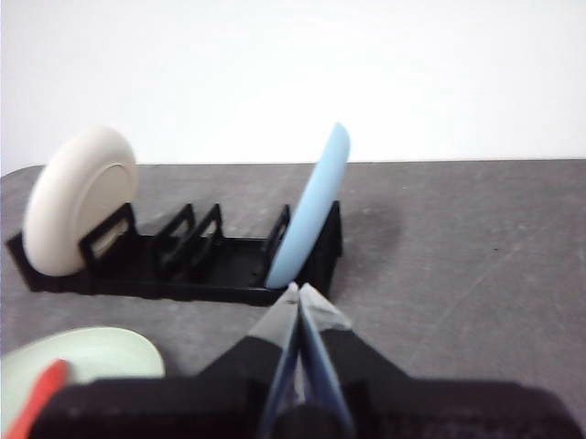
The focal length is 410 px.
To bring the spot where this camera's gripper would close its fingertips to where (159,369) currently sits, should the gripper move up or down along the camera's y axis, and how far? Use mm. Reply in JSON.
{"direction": "down", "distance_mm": 112}

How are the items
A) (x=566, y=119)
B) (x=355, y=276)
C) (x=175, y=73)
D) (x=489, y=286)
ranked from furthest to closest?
(x=175, y=73)
(x=566, y=119)
(x=355, y=276)
(x=489, y=286)

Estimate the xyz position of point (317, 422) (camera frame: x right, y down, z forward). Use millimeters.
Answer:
(3, 37, 74)

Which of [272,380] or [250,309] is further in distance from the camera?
[250,309]

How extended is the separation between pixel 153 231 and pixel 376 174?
0.40 meters

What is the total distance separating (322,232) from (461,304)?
16.6cm

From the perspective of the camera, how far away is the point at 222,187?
0.77m

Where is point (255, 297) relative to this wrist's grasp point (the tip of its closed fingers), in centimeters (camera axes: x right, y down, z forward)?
(-5.1, 6.5, 33.7)

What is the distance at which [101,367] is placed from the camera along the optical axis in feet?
1.36

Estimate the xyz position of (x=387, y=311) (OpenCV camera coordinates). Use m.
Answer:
(0.094, 0.100, 0.444)

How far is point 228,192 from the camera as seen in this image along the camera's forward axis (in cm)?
74.9

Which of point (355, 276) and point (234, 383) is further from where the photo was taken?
point (355, 276)

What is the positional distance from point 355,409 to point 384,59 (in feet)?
2.39

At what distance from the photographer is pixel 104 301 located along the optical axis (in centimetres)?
51.1

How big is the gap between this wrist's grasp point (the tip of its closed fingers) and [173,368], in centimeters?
32.6

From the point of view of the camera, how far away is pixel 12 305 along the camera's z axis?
520 millimetres

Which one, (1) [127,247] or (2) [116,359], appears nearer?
(2) [116,359]

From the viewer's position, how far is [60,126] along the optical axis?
91.5 centimetres

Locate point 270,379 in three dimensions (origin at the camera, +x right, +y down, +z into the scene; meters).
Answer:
(-0.006, 0.031, 0.080)

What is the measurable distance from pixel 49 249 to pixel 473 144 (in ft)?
2.23

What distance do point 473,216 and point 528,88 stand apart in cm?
26.8

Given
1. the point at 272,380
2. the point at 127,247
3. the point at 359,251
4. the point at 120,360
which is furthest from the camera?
the point at 127,247

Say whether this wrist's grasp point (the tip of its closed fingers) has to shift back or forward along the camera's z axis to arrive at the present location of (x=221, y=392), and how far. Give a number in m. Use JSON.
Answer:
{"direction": "back", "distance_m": 0.078}

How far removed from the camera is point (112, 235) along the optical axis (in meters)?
0.56

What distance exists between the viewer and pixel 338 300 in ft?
1.53

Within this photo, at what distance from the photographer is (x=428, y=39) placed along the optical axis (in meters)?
0.68

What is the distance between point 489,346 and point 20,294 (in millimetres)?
565
